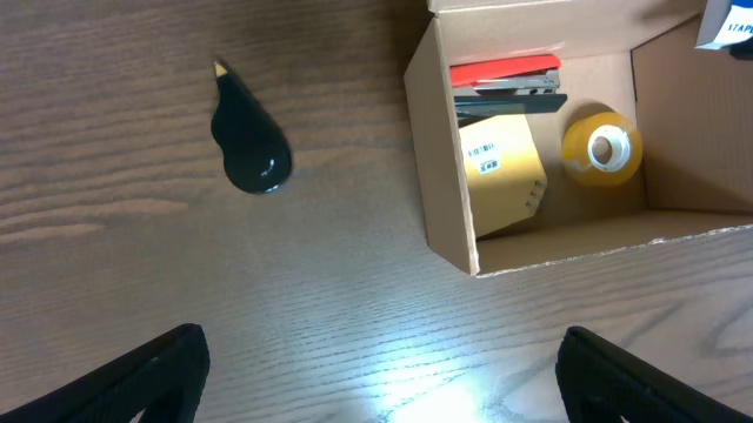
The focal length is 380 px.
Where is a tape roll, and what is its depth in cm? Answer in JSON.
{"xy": [602, 145], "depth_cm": 29.2}
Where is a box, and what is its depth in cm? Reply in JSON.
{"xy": [637, 72], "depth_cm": 30.0}
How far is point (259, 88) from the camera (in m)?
0.28
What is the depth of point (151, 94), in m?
0.27
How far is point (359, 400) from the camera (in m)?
0.29
